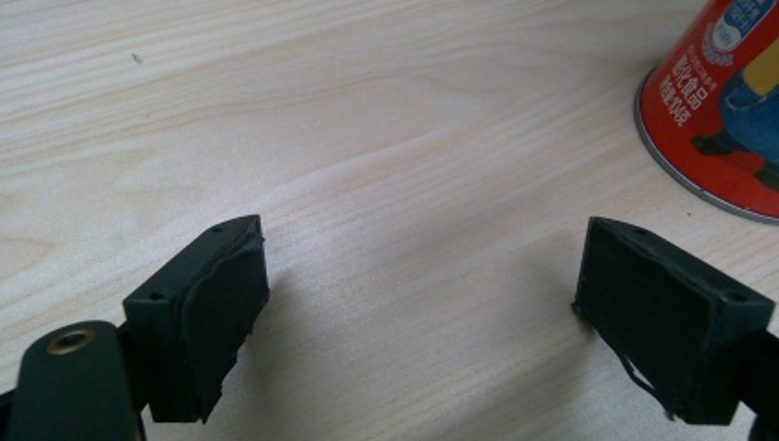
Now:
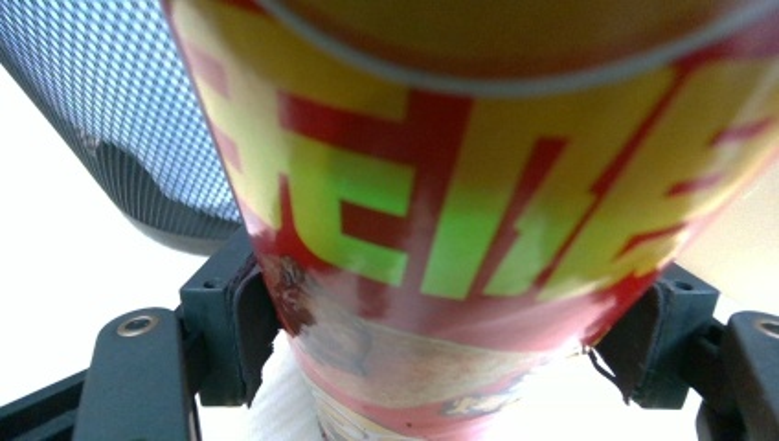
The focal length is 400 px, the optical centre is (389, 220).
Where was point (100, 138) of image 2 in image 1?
out of view
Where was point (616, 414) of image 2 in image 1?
out of view
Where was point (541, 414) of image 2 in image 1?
out of view
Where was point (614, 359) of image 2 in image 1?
on the gripper
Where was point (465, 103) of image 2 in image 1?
moved
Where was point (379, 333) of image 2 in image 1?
moved
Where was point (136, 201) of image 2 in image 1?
out of view
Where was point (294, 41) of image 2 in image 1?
out of view
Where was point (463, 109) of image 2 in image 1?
out of view
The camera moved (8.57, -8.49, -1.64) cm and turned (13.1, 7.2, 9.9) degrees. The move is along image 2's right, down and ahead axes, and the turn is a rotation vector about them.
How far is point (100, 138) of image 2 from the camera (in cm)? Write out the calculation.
Same point in image 1: out of view, so can't triangulate
Depth ≈ 16.7 cm
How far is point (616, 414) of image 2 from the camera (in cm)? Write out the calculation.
Same point in image 1: out of view, so can't triangulate
Depth ≈ 15.7 cm
